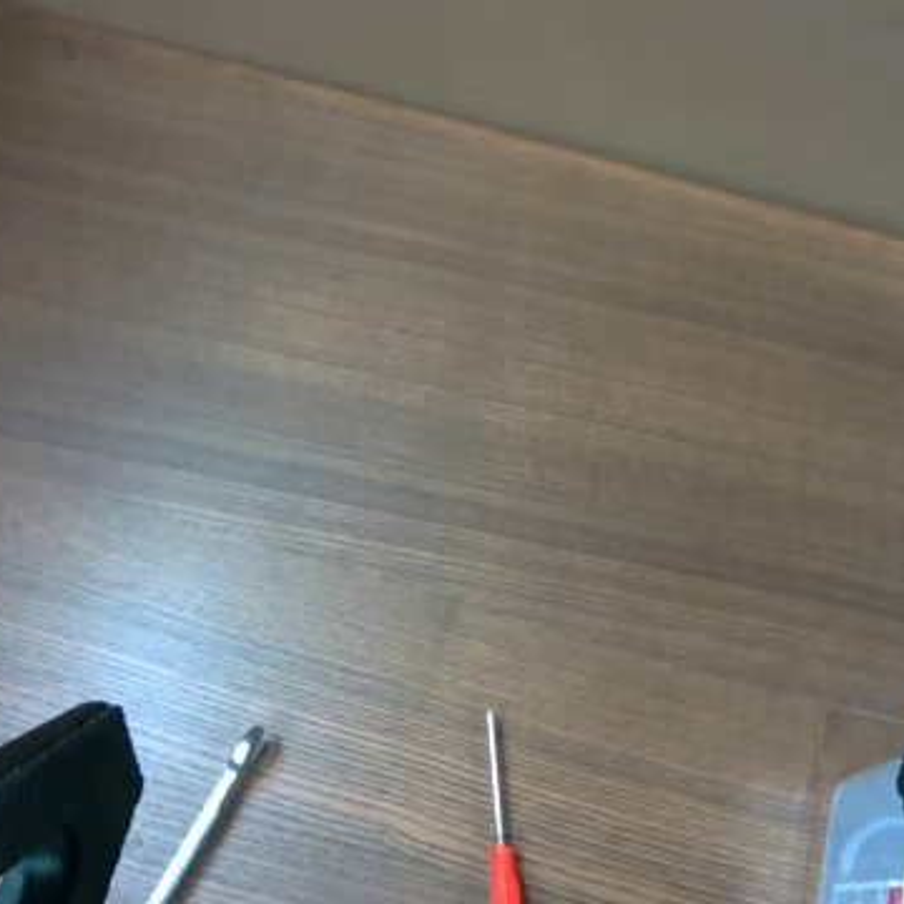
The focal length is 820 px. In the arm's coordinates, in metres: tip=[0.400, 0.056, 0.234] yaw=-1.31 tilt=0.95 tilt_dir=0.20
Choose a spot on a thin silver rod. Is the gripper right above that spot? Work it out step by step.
Thin silver rod: at (219, 809)
Where the gripper would land: (473, 841)
Offset right in the image ~ -0.097 m
Offset up in the image ~ 0.010 m
Image right, in the arm's axes = (cos(yaw), sin(yaw)) = (cos(-1.31), sin(-1.31)) = (0.258, -0.966)
Image up, in the arm's axes = (-sin(yaw), cos(yaw)) = (0.966, 0.258)
Move = offset right * image right + offset up * image up = -0.097 * (0.258, -0.966) + 0.010 * (0.966, 0.258) = (-0.015, 0.096) m
New position = tip + move = (0.400, 0.056) + (-0.015, 0.096) = (0.385, 0.152) m
Length of the move = sqrt((-0.015)**2 + 0.096**2) = 0.097 m
Lined up (within 0.02 m)? 0.097 >= 0.02, so no
